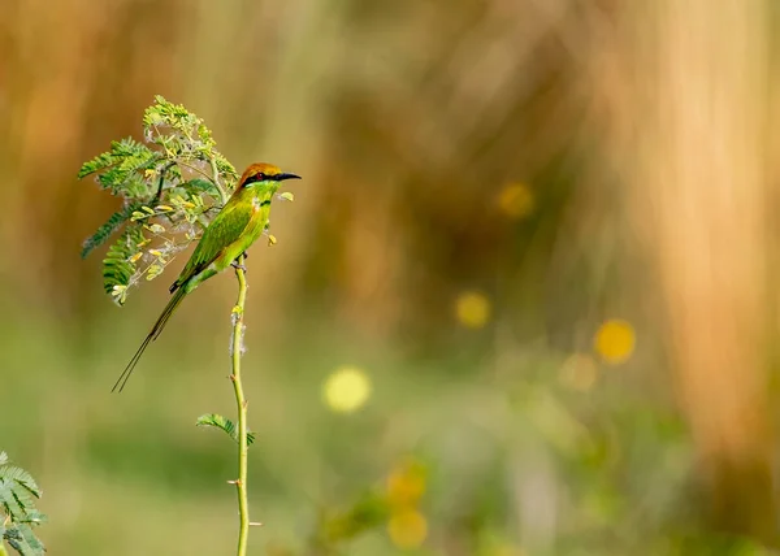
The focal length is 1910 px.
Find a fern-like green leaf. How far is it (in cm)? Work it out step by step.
Position in the image: (121, 264)
Endpoints: (113, 299), (133, 225)
Span in the image = sqrt((133 - 113)**2 + (299 - 225)**2) = 77 px
Real span ~ 5.7 cm
Depth = focal length * real span / span in the image = 1910 * 5.7 / 77 = 141.4 cm
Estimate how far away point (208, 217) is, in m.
1.480
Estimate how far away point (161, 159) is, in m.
1.459
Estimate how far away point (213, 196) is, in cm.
149.5
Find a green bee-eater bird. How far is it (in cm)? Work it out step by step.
Position in the image: (221, 242)
Endpoints: (112, 390), (276, 169)
Span in the image = sqrt((276 - 112)**2 + (390 - 169)**2) = 275 px
Real span ~ 21.1 cm
Depth = focal length * real span / span in the image = 1910 * 21.1 / 275 = 146.5 cm
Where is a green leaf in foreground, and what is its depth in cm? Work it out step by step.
Position in the image: (222, 426)
Endpoints: (198, 417), (254, 439)
Span in the image = sqrt((254 - 198)**2 + (439 - 417)**2) = 60 px
Real span ~ 4.6 cm
Depth = focal length * real span / span in the image = 1910 * 4.6 / 60 = 146.4 cm
